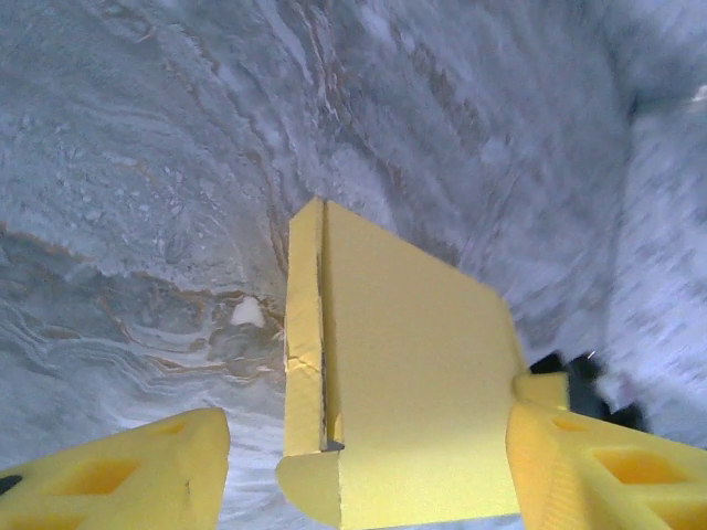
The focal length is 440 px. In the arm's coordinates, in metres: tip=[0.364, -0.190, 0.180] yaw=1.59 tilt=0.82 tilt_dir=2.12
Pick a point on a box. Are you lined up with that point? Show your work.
Box: at (409, 375)
Going straight down, the gripper lands at: (140, 318)
Error right in the image ≈ 0.105 m
Error up in the image ≈ -0.032 m
Image right, in the arm's axes = (cos(yaw), sin(yaw)) = (cos(1.59), sin(1.59)) = (-0.019, 1.000)
Image up, in the arm's axes = (-sin(yaw), cos(yaw)) = (-1.000, -0.019)
Move = error right · image right + error up · image up = 0.105 · (-0.019, 1.000) + (-0.032) · (-1.000, -0.019) = (0.030, 0.106) m
Goal = tip + move = (0.364, -0.190) + (0.030, 0.106) = (0.394, -0.084) m
Distance to move = √(0.030² + 0.106²) = 0.110 m
Lined up (within 0.02 m)? 0.110 ≥ 0.02, so no
